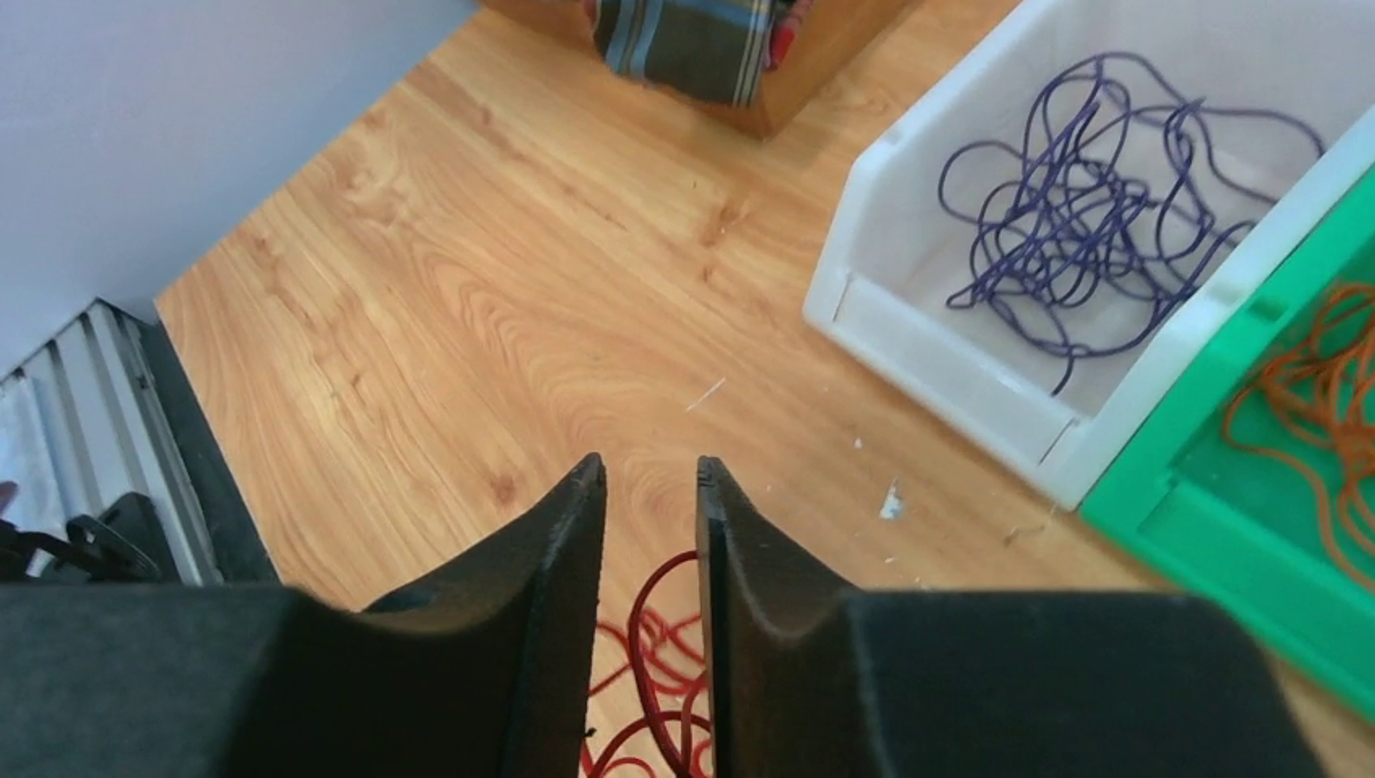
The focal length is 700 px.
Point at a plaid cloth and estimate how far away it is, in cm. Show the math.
Pixel: (699, 47)
Endpoints: (600, 52), (785, 52)
Apparent size = 785 − 600 = 185 px
True size ≈ 8.5 cm
Depth = focal length × true size ÷ apparent size = 700 × 8.5 ÷ 185 = 32.2 cm
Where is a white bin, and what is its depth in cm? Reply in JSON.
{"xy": [1276, 55], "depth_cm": 24.0}
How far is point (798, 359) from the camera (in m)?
0.307
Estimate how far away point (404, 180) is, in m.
0.464
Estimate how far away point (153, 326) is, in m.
0.516
